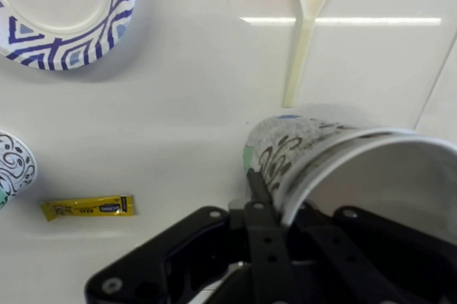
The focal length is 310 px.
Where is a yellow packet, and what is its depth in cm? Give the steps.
Position in the image: (104, 206)
Endpoints: (42, 211), (132, 205)
Size in the image = √((132 - 42)² + (211 - 205)²) = 90 px
True size ≈ 11.1 cm
Distance from the camera = focal length × true size / size in the image = 310 × 11.1 / 90 = 38.2 cm
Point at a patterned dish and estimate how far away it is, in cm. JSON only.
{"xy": [46, 51], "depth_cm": 27.5}
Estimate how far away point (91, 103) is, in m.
0.328
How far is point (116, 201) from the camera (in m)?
0.386
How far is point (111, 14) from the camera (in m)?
0.267
